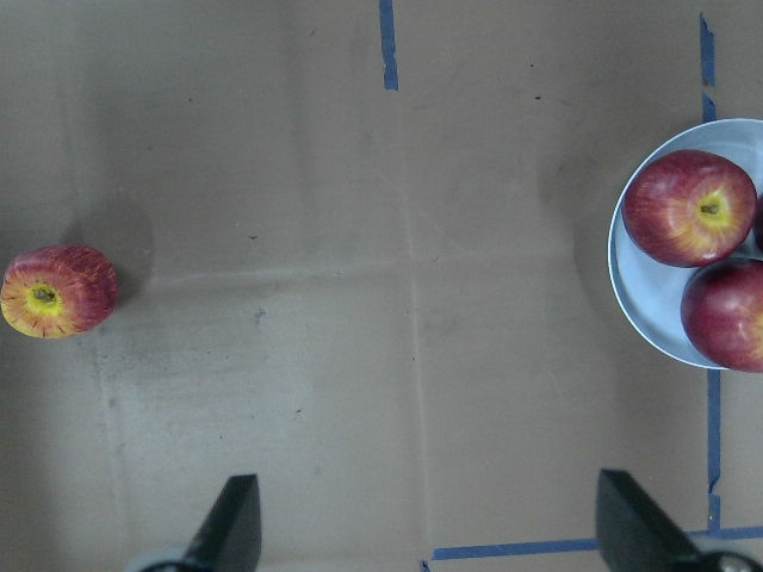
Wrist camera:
Can you tell if the plate near (647, 286) is to the left of your hand? -> No.
State whether the apple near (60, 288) appears to the left or right of the gripper in the photo. -> Left.
Avoiding the apple: gripper up or down in frame? -> Down.
Should the gripper go down or up in the frame to narrow its gap to the plate near (647, 286)? -> Up.
